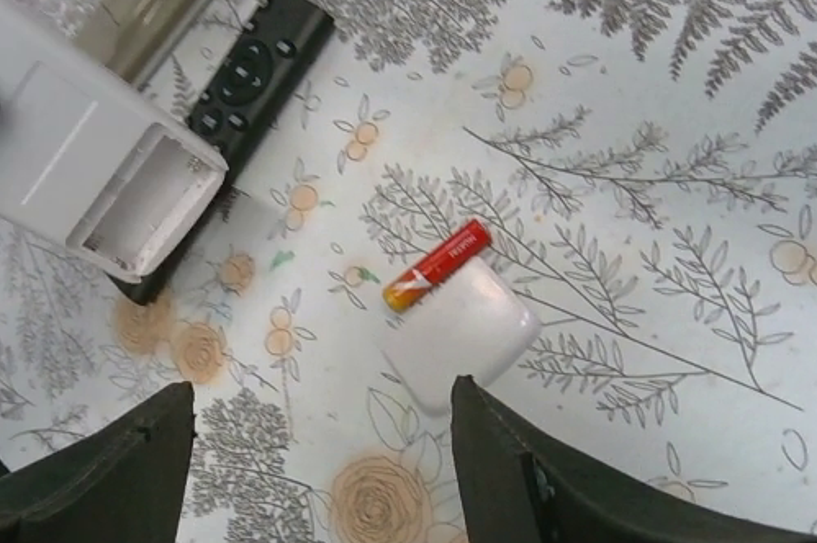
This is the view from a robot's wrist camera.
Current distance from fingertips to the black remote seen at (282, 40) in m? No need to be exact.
0.18m
